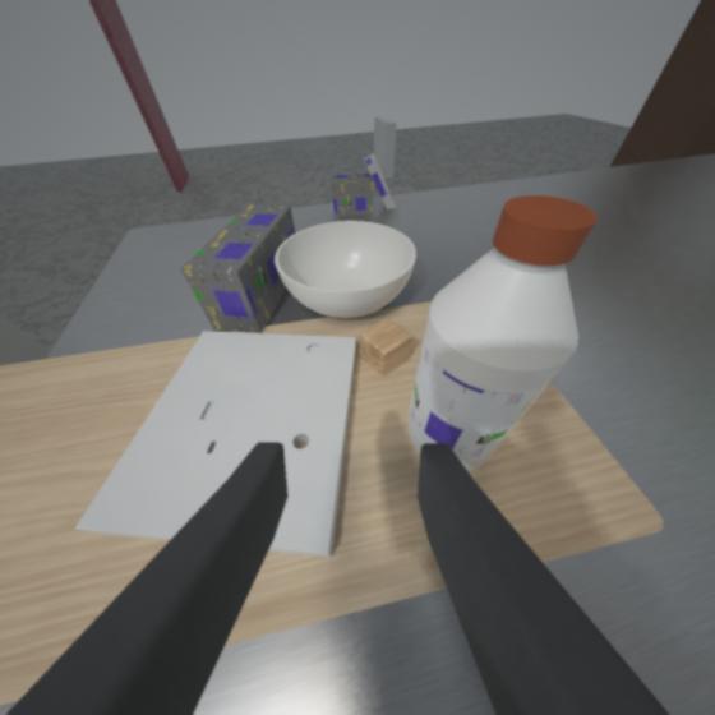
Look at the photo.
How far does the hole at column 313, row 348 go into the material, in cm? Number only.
0.5
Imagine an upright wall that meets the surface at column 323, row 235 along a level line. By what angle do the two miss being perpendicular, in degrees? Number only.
79
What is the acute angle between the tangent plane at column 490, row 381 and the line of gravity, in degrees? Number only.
0
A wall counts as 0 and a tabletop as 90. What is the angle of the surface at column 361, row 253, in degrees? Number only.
33
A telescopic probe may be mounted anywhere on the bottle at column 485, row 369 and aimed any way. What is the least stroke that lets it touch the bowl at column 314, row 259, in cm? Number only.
8.4
